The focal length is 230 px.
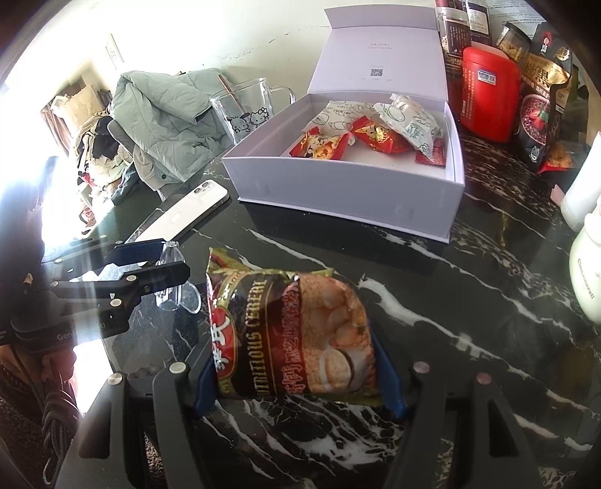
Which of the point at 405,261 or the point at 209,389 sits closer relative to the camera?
the point at 209,389

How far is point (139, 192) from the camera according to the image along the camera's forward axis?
0.773 m

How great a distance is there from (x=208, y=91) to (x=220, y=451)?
100.2 cm

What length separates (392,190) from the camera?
0.504 feet

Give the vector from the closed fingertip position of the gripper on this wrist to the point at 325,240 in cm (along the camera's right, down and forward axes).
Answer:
(2.2, -5.3, 6.5)

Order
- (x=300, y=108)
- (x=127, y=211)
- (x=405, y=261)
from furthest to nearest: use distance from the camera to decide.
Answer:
(x=127, y=211) → (x=300, y=108) → (x=405, y=261)

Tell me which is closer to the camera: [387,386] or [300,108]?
[387,386]

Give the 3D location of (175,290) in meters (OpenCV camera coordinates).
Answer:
(-0.107, 0.026, 0.180)

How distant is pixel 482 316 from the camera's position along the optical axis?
4.82 inches

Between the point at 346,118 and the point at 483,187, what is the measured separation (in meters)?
0.188

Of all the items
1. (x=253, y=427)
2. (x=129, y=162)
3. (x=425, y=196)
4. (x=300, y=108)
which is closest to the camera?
(x=253, y=427)

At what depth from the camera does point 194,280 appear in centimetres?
20.4

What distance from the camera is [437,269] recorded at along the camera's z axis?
0.153 meters

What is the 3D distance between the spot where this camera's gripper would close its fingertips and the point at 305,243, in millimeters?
86

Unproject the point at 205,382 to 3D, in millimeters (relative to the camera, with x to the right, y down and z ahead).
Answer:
(-35, 46, 73)

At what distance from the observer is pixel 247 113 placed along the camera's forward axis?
254 millimetres

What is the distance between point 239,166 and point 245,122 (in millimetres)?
109

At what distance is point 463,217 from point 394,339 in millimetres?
136

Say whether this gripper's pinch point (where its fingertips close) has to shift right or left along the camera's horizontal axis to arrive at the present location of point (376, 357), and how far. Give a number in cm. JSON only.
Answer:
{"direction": "right", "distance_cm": 3.2}

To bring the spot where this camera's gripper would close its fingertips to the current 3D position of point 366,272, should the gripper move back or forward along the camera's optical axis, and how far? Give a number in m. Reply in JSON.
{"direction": "forward", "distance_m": 0.038}

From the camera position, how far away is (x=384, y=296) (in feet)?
0.503

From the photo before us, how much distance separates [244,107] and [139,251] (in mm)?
218

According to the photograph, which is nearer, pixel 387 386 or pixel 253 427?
pixel 387 386

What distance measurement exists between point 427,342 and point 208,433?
162 mm

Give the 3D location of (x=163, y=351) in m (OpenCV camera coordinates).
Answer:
(-0.119, 0.080, 0.166)

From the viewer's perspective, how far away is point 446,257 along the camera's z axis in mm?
157

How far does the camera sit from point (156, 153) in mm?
592
